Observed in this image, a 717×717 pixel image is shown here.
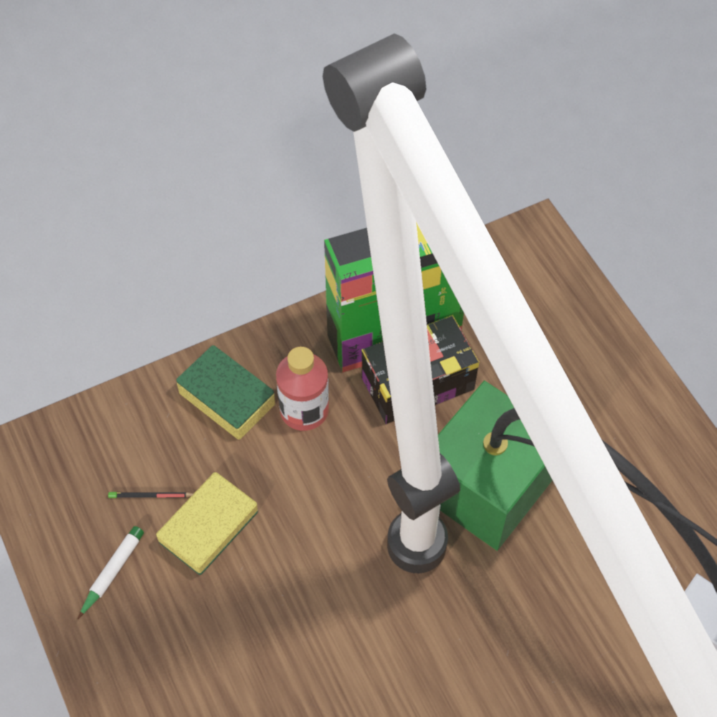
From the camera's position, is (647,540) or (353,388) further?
(353,388)

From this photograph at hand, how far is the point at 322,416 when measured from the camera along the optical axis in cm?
153.3

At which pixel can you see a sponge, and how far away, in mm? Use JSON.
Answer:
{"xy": [226, 391], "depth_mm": 1532}

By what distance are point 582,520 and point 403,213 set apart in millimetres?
311

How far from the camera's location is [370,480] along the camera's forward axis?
1.509 meters

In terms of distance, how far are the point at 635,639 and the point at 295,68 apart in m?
1.838

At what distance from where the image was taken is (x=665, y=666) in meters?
0.783

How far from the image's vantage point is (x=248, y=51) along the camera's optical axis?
2915 mm

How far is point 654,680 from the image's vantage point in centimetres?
138.5

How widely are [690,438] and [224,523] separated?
22.83 inches

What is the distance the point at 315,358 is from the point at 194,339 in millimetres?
1067

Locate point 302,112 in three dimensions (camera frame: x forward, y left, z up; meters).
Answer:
(2.821, 0.125, 0.556)

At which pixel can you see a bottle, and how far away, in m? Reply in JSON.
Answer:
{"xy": [302, 389], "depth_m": 1.465}

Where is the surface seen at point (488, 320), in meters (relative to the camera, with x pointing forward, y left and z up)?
(0.851, -0.089, 0.026)

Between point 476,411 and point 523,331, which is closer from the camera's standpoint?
point 523,331

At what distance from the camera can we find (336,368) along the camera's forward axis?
158.9cm

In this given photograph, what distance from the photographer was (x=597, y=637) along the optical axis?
141.0 cm

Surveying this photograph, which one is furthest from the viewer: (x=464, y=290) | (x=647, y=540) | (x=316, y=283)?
(x=316, y=283)

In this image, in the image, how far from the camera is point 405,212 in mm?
1004
